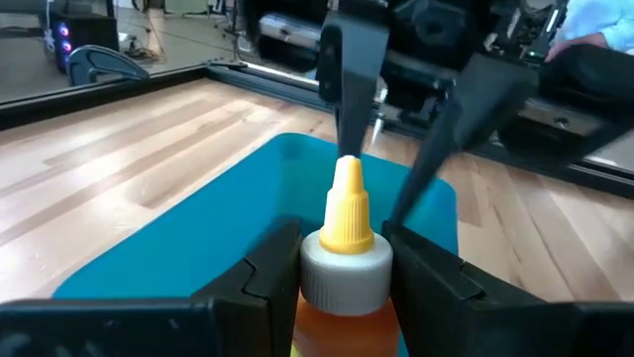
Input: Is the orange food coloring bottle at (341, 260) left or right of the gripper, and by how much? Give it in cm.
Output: Left 0.4 centimeters.
